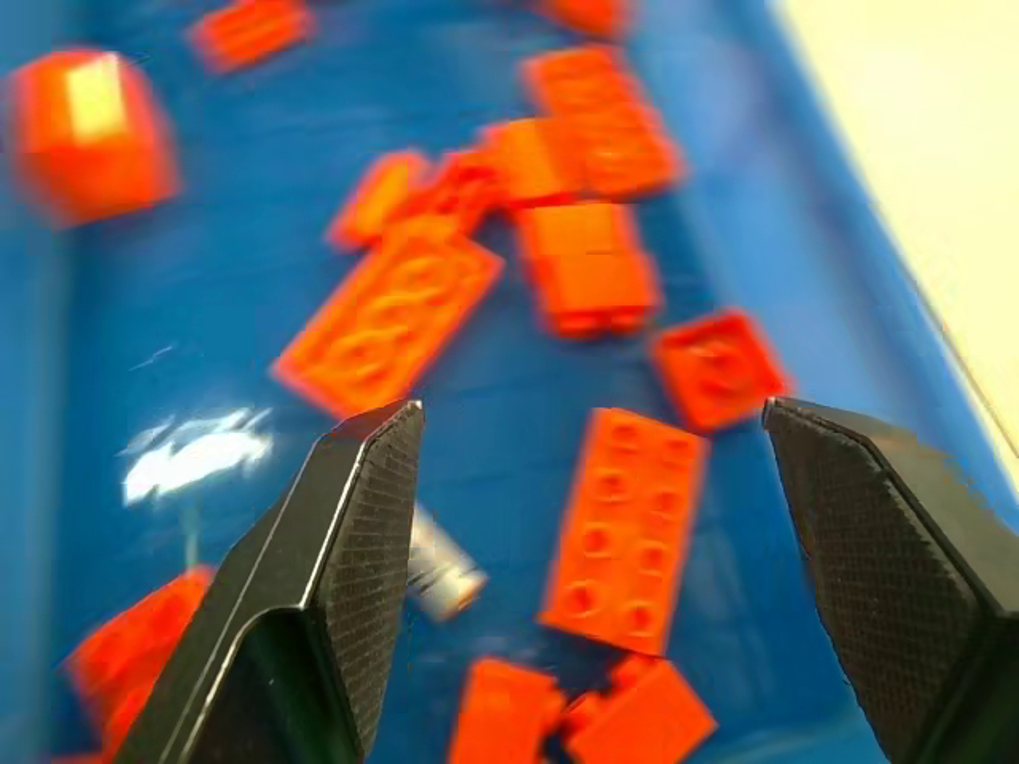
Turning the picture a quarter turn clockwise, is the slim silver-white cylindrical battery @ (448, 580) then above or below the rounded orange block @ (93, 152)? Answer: below
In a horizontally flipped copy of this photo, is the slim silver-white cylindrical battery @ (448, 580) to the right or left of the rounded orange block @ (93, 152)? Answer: left
